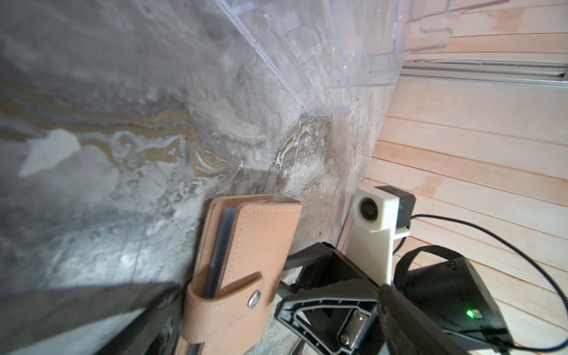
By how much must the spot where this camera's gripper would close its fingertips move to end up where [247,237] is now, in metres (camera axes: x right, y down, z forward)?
(-0.015, -0.024, 0.010)

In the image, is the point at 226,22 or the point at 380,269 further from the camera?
the point at 380,269

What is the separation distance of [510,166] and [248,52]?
28.81 inches

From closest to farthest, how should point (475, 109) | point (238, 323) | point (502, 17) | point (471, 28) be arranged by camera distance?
point (238, 323), point (502, 17), point (471, 28), point (475, 109)

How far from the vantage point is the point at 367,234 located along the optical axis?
187 millimetres

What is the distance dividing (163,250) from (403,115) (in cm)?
72.1

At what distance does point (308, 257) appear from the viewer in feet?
0.626

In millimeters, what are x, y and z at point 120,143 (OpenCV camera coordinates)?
(-48, -11, 61)

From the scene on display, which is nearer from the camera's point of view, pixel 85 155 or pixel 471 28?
pixel 85 155

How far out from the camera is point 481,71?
51.7cm

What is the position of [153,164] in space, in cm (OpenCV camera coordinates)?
(-4.4, -0.6, 7.1)

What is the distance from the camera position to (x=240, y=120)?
99 millimetres

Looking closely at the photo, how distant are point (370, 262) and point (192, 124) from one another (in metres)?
0.186

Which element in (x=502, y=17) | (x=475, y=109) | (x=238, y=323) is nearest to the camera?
(x=238, y=323)

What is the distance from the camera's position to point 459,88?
0.554m

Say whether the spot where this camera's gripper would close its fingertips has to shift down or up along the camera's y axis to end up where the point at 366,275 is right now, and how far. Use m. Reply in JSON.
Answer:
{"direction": "down", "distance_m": 0.031}

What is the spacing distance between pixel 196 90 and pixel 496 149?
2.448ft

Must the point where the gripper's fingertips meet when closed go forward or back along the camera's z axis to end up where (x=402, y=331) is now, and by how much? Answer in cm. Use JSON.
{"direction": "back", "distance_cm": 1.9}

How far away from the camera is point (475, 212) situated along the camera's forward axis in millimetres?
533

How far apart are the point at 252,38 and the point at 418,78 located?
70.8cm

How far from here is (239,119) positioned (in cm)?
9.8

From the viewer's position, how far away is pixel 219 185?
0.100m

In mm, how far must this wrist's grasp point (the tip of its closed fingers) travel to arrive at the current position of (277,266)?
46

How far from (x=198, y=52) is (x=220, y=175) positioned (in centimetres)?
4.9

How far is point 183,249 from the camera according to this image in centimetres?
9.3

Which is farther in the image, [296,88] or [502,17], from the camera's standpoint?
[502,17]

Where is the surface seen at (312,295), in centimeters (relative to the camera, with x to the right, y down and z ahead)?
(2.5, 7.7, 14.5)
